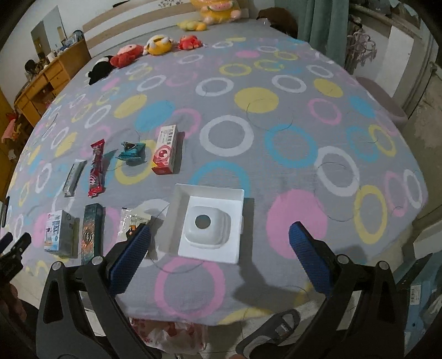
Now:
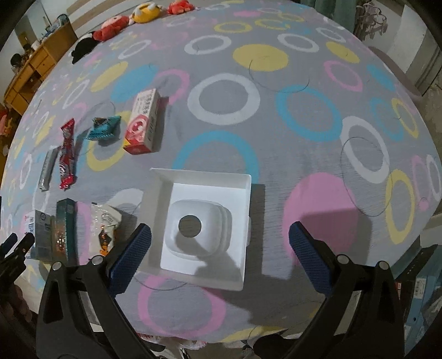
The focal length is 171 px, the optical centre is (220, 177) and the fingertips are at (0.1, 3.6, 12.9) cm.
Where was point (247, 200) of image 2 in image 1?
[241, 208]
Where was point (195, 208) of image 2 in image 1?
[206, 210]
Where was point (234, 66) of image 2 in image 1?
[235, 109]
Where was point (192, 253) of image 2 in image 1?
[202, 241]
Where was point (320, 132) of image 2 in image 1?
[297, 160]
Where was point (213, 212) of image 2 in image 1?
[218, 215]
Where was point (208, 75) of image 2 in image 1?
[215, 116]
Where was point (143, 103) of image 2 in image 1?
[166, 136]
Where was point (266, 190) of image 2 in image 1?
[255, 201]
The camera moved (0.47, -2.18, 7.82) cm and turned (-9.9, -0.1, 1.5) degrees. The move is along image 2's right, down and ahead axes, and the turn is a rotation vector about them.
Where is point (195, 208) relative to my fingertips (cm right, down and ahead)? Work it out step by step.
Same point in image 1: (206, 210)
Lens distortion: small
Corrected for the turn = (206, 210) rotated by (9.9, 0.1, -1.5) degrees = (207, 180)
Shift in y = 180 − 208 = -28 px
Pixels from centre = 180 − 177 = 3 px
Depth = (focal length × move down − pixels from centre × move ahead) / shift = (171 × (-2.18) − 3 × 7.82) / (-28) = (-372.78 − 23.46) / (-28) = -396.24 / (-28) = 14.2 cm
Right of the camera = (x − centre x) × depth / focal length = (195 − 220) × 14.2 / 171 = -2.1 cm
Down from the camera = (y − centre y) × depth / focal length = (208 − 177) × 14.2 / 171 = 2.6 cm
From the fingertips = (right, down, depth) − fingertips = (-2.1, 2.6, 14.2) − (0.1, 3.6, 12.9) = (-2.2, -1.0, 1.3) cm
Between the fingers? maybe
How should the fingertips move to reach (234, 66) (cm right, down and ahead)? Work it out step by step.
Same point in image 1: (235, 109)
Lens distortion: too large to triangulate
Depth ≈ 24.8 cm
Right of the camera ≈ 2.4 cm
Down from the camera ≈ -19.1 cm
From the fingertips = (right, down, depth) − fingertips = (2.4, -19.1, 24.8) − (0.1, 3.6, 12.9) = (2.3, -22.7, 11.9) cm
Between the fingers? no
